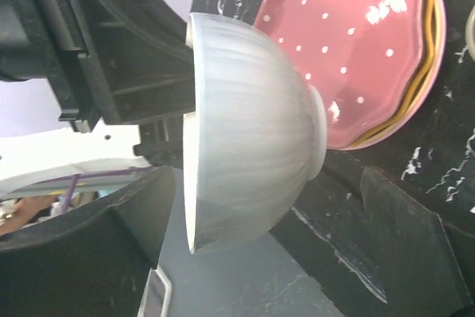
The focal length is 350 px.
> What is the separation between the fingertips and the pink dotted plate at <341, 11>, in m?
0.223 meters
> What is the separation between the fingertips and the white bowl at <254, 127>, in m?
0.027 meters
